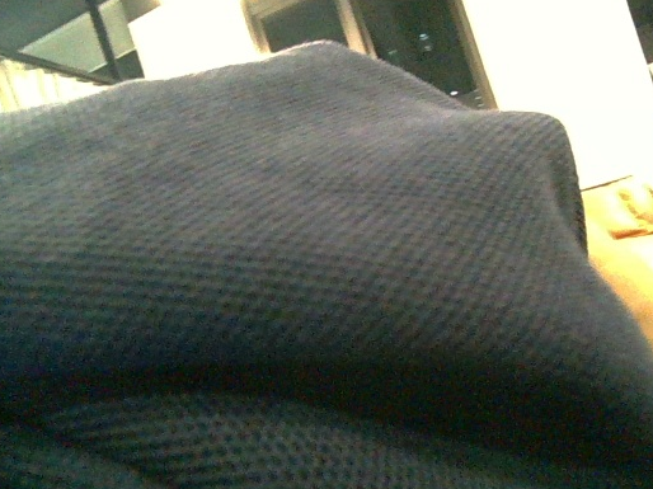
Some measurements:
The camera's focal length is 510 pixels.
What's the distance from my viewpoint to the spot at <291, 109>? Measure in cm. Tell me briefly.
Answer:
The camera is separated from the spot at <291, 109> by 6.7cm.
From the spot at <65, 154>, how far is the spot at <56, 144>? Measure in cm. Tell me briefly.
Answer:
The distance from the spot at <65, 154> to the spot at <56, 144> is 0.2cm.
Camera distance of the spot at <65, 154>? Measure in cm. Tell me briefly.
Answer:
From the viewpoint of this photo, the spot at <65, 154> is 6.2cm away.
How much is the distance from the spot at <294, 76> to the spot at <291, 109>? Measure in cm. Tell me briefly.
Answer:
Measured point to point, the spot at <294, 76> and the spot at <291, 109> are 0.7cm apart.
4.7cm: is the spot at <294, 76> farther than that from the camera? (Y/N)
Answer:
Y
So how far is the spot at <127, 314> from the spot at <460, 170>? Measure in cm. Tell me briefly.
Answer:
Between the spot at <127, 314> and the spot at <460, 170>, the distance is 4.1cm.
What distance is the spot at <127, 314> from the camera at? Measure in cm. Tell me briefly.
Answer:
In camera coordinates, the spot at <127, 314> has a depth of 5.4cm.
